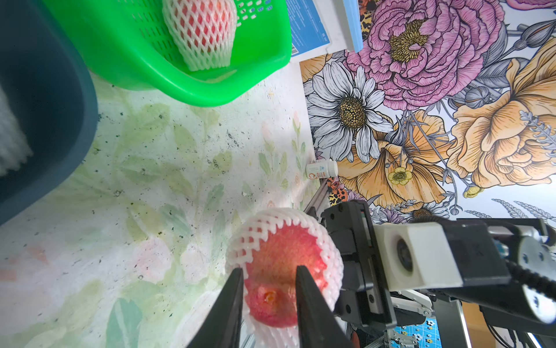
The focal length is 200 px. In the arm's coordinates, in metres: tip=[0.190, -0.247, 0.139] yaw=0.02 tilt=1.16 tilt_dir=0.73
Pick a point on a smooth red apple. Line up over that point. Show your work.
Smooth red apple: at (279, 256)
Spot straight below the gripper: (257, 275)
Offset right in the image ≈ 0.008 m
Offset up in the image ≈ 0.008 m
Image right, in the arm's axes = (cos(yaw), sin(yaw)) = (cos(0.02), sin(0.02)) = (1.000, 0.020)
Image up, in the arm's axes = (-sin(yaw), cos(yaw)) = (-0.020, 1.000)
Move = offset right · image right + offset up · image up = 0.008 · (1.000, 0.020) + 0.008 · (-0.020, 1.000) = (0.008, 0.008) m
New position = tip + move = (0.190, -0.247) + (0.008, 0.008) = (0.198, -0.239) m
Length of the move = √(0.008² + 0.008²) = 0.011 m
Already lined up (within 0.02 m)? 0.011 < 0.02, so yes
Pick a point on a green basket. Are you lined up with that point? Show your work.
Green basket: at (210, 93)
Spot straight below the gripper: (257, 275)
Offset right in the image ≈ -0.006 m
Offset up in the image ≈ 0.101 m
Image right, in the arm's axes = (cos(yaw), sin(yaw)) = (cos(0.02), sin(0.02)) = (1.000, 0.020)
Image up, in the arm's axes = (-sin(yaw), cos(yaw)) = (-0.020, 1.000)
Move = offset right · image right + offset up · image up = -0.006 · (1.000, 0.020) + 0.101 · (-0.020, 1.000) = (-0.008, 0.101) m
New position = tip + move = (0.190, -0.247) + (-0.008, 0.101) = (0.182, -0.146) m
Length of the move = √((-0.008)² + 0.101²) = 0.101 m
Lined up (within 0.02 m)? 0.101 ≥ 0.02, so no
